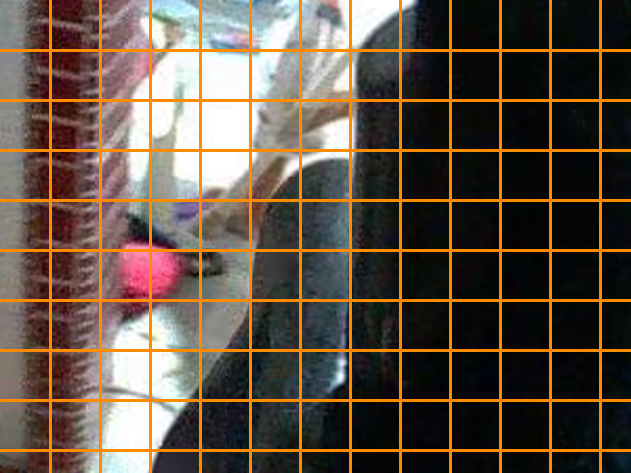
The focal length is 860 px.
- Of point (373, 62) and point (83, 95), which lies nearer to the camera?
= point (373, 62)
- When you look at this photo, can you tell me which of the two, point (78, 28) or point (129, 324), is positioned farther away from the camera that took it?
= point (129, 324)
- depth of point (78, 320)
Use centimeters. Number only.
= 96.7
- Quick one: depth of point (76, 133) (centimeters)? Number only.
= 85.7
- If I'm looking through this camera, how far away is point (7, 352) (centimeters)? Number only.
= 99.6
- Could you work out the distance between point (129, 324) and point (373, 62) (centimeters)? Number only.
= 130.4
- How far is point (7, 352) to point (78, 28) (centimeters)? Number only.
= 39.3
